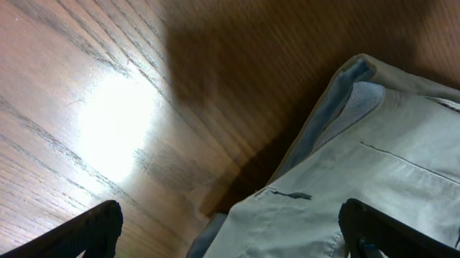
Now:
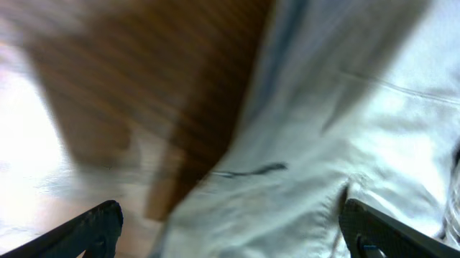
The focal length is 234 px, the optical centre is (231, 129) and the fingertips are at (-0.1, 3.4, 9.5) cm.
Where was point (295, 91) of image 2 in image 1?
[329, 150]
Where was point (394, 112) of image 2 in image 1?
[404, 179]
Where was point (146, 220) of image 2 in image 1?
[199, 213]
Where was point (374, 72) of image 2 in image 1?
[391, 149]
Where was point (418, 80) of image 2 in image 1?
[429, 160]
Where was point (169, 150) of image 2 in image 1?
[231, 166]
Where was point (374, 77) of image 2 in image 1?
[391, 152]
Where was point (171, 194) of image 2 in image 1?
[221, 198]
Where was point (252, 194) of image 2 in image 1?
[283, 211]
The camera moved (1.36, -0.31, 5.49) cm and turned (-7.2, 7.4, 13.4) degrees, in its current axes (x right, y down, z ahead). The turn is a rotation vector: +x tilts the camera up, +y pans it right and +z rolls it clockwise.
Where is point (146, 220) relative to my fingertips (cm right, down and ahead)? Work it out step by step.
Same point in image 1: (199, 213)
Lens distortion: small
Corrected for the turn = (199, 213) rotated by (7.2, -7.4, -13.4) degrees = (186, 191)
Parallax in x = 186 - 146 = 40 px
Pixels from centre = 186 - 231 = -45 px
Depth = (focal length * move right - pixels from centre * move ahead) / parallax = (234 * 1.36 - (-45) * 5.49) / 40 = (318.24 - (-247.05)) / 40 = 565.29 / 40 = 14.1 cm
Right of the camera = (x - centre x) * depth / focal length = (146 - 231) * 14.1 / 234 = -5.1 cm
Down from the camera = (y - centre y) * depth / focal length = (220 - 129) * 14.1 / 234 = 5.5 cm
Offset = (right, down, depth) - fingertips = (-5.1, 5.5, 14.1) - (-0.1, 3.4, 9.5) = (-5.0, 2.1, 4.6) cm
Between the fingers? no
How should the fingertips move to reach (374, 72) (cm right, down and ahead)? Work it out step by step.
Same point in image 1: (391, 149)
Lens distortion: small
Corrected for the turn = (391, 149) rotated by (7.2, -7.4, -13.4) degrees = (348, 88)
Parallax in x = 348 - 374 = -26 px
Pixels from centre = 348 - 231 = 117 px
Depth = (focal length * move right - pixels from centre * move ahead) / parallax = (234 * 1.36 - 117 * 5.49) / (-26) = (318.24 - 642.33) / (-26) = -324.09 / (-26) = 12.5 cm
Right of the camera = (x - centre x) * depth / focal length = (374 - 231) * 12.5 / 234 = 7.6 cm
Down from the camera = (y - centre y) * depth / focal length = (72 - 129) * 12.5 / 234 = -3.0 cm
Offset = (right, down, depth) - fingertips = (7.6, -3.0, 12.5) - (-0.1, 3.4, 9.5) = (7.7, -6.4, 3.0) cm
Between the fingers? no
